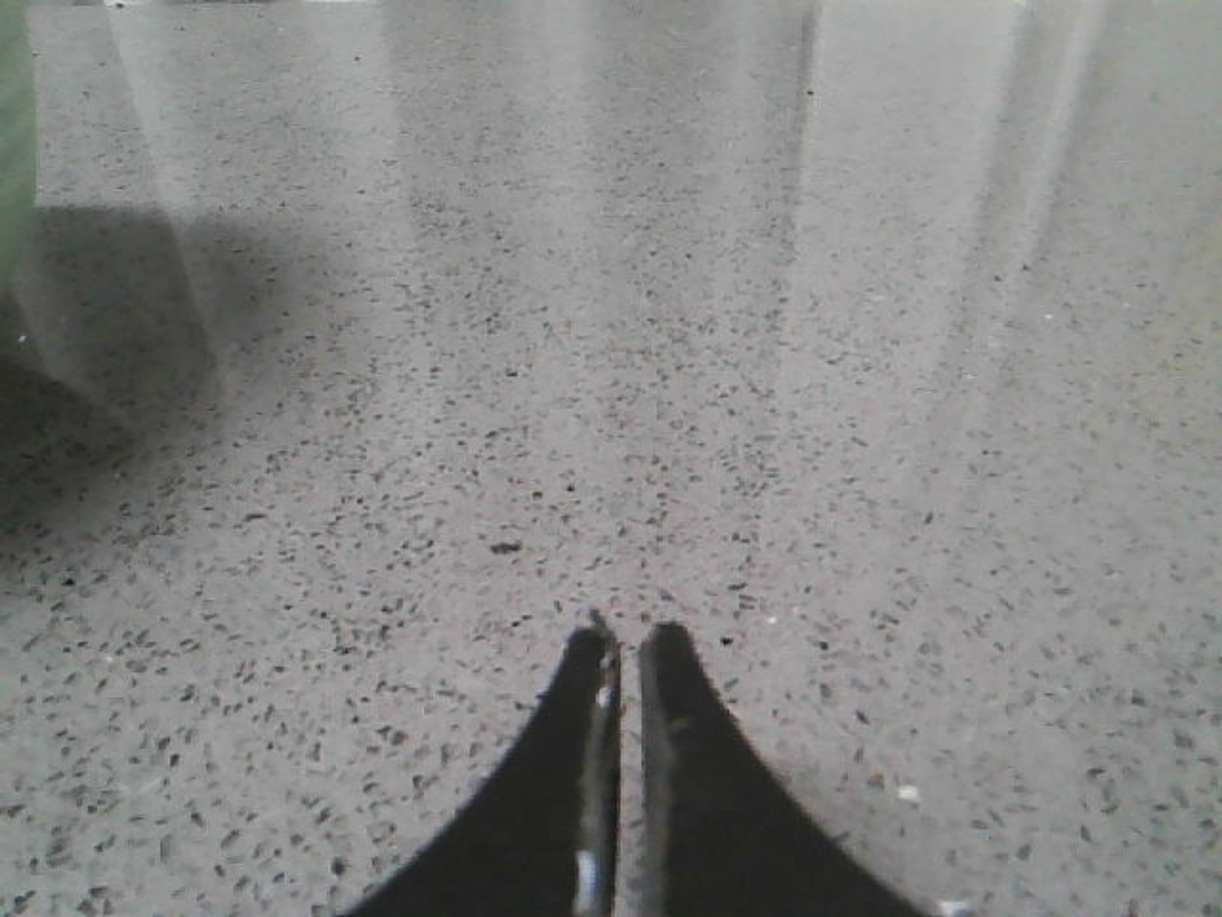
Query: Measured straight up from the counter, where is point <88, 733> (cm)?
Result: 0.0
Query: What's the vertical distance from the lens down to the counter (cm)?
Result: 13.1
